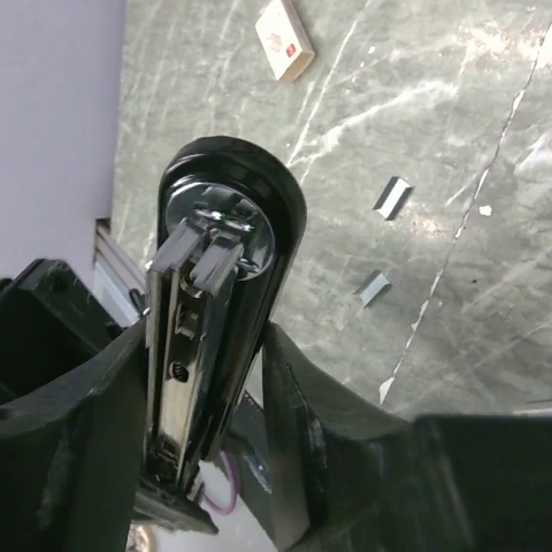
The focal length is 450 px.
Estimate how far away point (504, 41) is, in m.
0.23
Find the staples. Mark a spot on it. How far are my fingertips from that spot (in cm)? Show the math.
Where the fingertips would meet: pixel (207, 329), depth ≈ 14.9 cm
Staples: pixel (284, 38), depth ≈ 33.0 cm
Forward = object depth − fingertip depth = 33.0 − 14.9 = 18.1 cm
Right of the fingertips ≈ 5.0 cm
Down from the fingertips ≈ -19.1 cm
Distance = √(forward² + right² + down²) = √(18.1² + 5.0² + (-19.1)²) = 26.8 cm
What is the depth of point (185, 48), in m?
0.47
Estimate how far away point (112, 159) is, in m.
0.70
